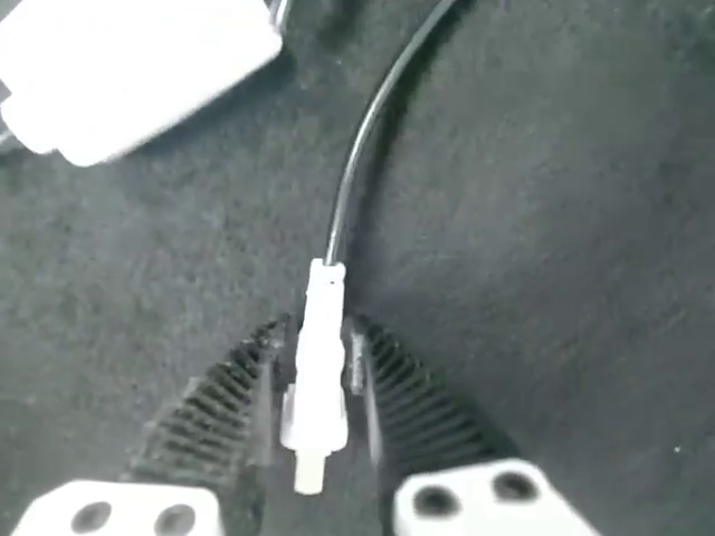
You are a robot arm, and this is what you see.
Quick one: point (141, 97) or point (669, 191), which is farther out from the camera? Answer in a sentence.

Point (669, 191) is deeper.

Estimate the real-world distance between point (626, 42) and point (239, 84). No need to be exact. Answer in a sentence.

I'd say 8 centimetres.

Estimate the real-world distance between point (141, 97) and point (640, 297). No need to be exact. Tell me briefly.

Around 12 centimetres.

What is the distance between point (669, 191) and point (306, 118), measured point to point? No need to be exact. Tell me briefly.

Around 8 centimetres.

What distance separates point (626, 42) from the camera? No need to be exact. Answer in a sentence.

Point (626, 42) sits about 11 centimetres away.

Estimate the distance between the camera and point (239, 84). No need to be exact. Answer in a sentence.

Point (239, 84) sits about 11 centimetres away.

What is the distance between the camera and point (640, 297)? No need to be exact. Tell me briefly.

12 centimetres from the camera.

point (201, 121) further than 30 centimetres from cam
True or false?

False.

